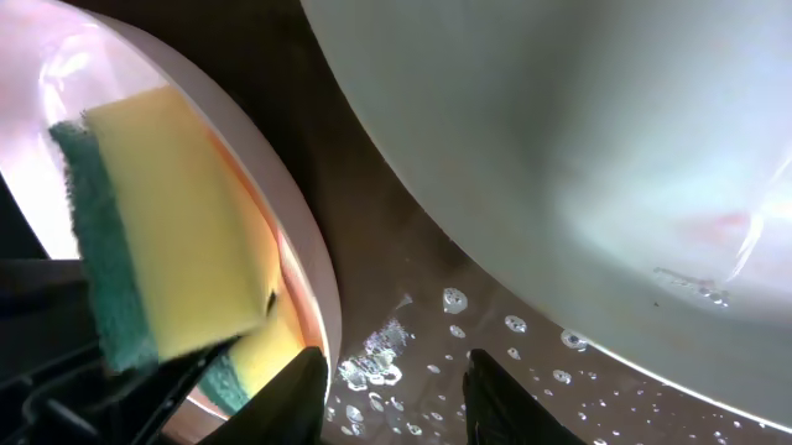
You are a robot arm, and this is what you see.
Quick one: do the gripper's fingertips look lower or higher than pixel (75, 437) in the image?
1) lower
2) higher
2
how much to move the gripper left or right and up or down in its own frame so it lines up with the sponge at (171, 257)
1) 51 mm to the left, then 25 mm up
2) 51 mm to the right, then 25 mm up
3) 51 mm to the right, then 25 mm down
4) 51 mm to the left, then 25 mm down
1
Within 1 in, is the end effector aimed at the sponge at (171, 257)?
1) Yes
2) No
2
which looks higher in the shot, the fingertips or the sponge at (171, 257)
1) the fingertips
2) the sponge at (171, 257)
2
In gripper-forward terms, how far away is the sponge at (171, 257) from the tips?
8 mm
